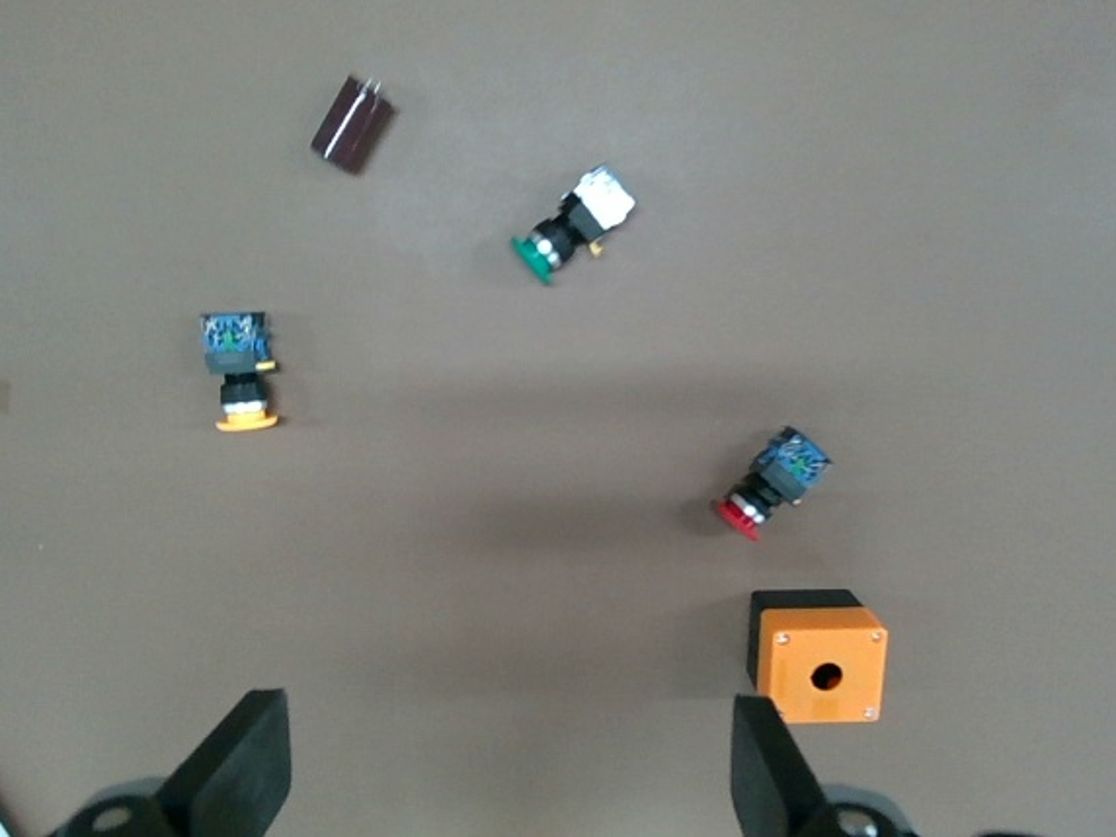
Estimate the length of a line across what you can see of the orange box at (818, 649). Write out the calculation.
Real span ≈ 9.1 cm
Endpoints: (818, 590), (818, 720)
Span in pixels = 720 - 590 = 130 px
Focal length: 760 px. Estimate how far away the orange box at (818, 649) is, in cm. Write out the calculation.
Depth = focal length × real span / span in pixels = 760 × 9.1 / 130 = 53.2 cm
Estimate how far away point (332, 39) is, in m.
0.47
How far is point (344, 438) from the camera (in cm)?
53.4
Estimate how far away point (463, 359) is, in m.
0.52
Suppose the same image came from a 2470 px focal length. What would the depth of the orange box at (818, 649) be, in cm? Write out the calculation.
Depth = focal length × real span / span in pixels = 2470 × 9.1 / 130 = 172.9 cm
